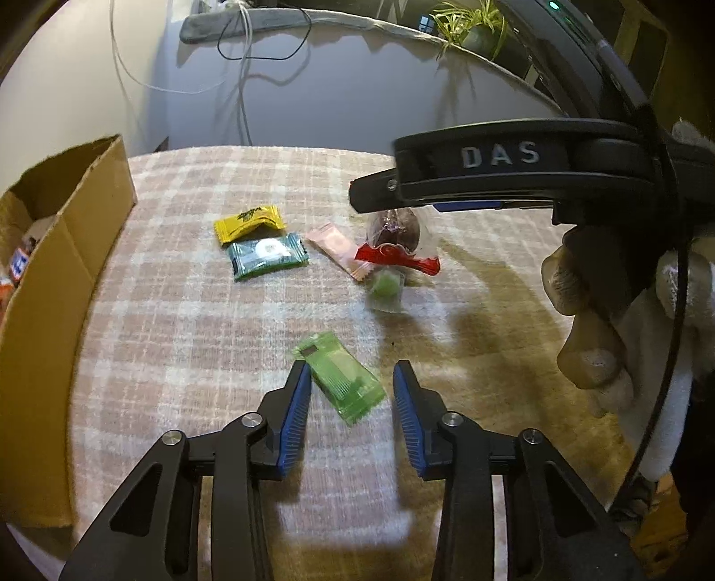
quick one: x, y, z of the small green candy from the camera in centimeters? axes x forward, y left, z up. (16.0, -2.0, 0.5)
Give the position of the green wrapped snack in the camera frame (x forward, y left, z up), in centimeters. (12.0, 0.4, -3.7)
